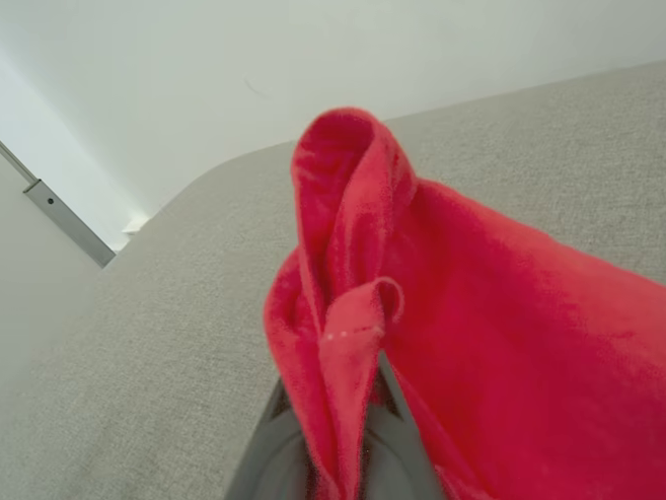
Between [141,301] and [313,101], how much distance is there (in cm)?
40.8

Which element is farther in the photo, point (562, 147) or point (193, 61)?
point (193, 61)

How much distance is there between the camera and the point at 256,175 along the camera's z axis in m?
0.484

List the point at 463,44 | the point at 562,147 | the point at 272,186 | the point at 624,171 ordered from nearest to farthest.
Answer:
the point at 624,171
the point at 562,147
the point at 272,186
the point at 463,44

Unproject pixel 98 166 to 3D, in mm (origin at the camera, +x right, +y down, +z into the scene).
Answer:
(-522, -184, 1143)

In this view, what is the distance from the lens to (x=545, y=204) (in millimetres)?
258

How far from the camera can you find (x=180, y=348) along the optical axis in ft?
1.019

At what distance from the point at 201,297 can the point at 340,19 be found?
40.2cm

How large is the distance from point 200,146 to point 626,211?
2.583ft

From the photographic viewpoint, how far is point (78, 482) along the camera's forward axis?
0.272m

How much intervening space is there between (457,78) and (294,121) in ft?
0.858

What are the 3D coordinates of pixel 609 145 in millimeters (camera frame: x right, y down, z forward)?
(155, -59, 278)

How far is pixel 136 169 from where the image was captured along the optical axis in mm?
1073

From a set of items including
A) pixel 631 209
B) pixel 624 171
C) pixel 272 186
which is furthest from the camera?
pixel 272 186

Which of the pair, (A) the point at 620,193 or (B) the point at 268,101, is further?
(B) the point at 268,101

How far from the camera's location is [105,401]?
311mm

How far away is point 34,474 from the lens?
0.985ft

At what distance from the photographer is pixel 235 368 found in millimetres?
269

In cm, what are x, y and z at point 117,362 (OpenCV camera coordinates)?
(-14.6, 7.6, 33.8)

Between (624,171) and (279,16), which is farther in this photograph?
(279,16)

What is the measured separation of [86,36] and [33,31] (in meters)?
0.152

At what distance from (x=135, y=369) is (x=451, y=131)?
27.8cm

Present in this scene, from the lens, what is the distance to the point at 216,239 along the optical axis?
408 mm
